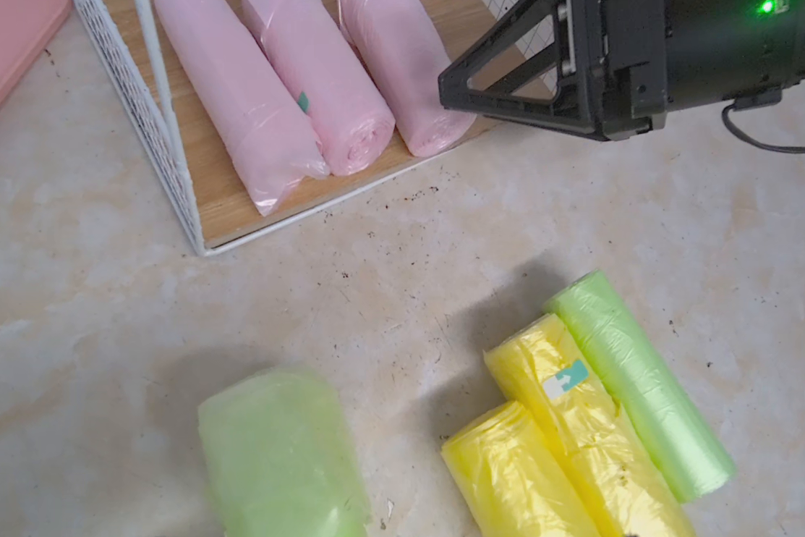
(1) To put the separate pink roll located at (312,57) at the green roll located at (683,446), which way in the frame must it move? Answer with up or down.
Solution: down
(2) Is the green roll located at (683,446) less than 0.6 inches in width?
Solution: no
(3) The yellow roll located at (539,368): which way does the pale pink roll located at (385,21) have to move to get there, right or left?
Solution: right
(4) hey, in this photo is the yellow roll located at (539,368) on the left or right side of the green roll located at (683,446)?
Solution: left
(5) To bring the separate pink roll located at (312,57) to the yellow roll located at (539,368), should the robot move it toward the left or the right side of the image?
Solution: right
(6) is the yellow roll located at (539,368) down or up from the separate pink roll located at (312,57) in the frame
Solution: down
